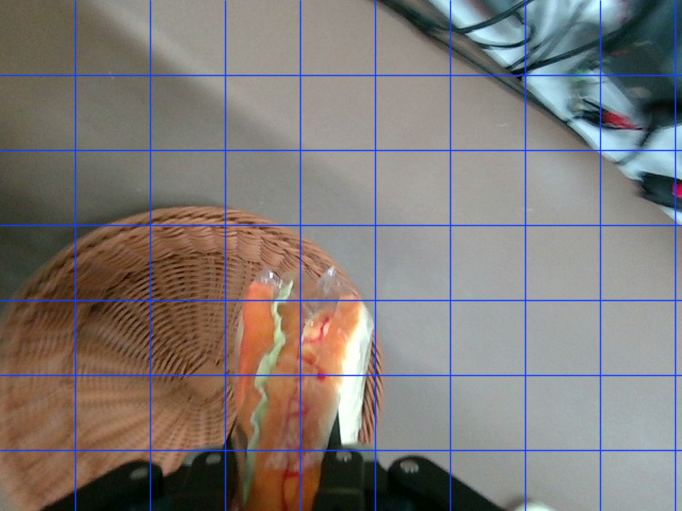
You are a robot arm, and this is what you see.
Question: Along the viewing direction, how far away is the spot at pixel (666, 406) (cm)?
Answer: Around 50.0 cm

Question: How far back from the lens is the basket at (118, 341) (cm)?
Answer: Around 33.2 cm

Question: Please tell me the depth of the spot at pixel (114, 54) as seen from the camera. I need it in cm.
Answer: Around 33.5 cm

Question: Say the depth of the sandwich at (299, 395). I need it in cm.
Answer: Around 13.2 cm

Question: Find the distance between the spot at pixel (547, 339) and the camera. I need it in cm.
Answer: Around 45.3 cm

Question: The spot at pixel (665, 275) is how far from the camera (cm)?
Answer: Around 48.9 cm

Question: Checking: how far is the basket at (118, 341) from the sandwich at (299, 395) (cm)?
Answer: Around 26.2 cm

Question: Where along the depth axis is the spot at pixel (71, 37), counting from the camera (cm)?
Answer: Around 32.7 cm

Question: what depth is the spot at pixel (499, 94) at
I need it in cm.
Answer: Around 42.3 cm

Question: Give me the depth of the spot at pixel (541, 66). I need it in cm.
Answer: Around 42.7 cm

